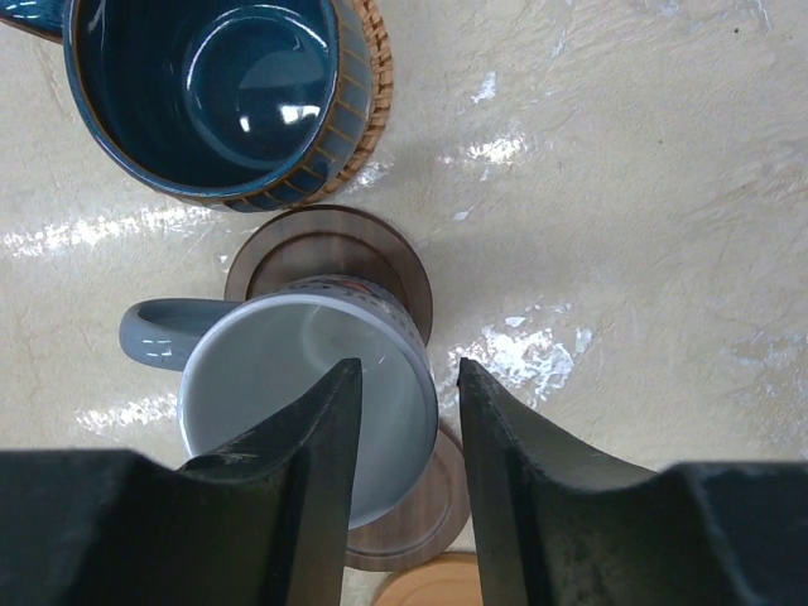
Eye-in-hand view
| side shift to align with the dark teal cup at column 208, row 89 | Left 8 centimeters. |
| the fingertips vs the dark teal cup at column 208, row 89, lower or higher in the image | Lower. |
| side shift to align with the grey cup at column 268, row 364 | Left 5 centimeters. |
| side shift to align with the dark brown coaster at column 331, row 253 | Left 3 centimeters. |
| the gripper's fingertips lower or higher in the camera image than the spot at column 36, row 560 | Higher. |
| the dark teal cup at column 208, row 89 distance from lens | 19 centimeters. |
